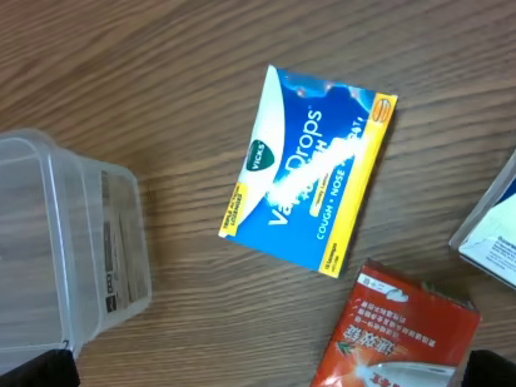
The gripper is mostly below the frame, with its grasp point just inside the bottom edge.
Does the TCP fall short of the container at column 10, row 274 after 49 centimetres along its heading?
No
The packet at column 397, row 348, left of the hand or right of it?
Right
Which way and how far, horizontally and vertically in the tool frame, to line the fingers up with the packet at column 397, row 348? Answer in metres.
Right: 0.077 metres, down: 0.092 metres
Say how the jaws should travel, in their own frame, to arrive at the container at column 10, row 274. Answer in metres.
Left: 0.221 metres, down: 0.114 metres, forward: 0.226 metres
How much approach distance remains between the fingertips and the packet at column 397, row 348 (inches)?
~4.4 inches
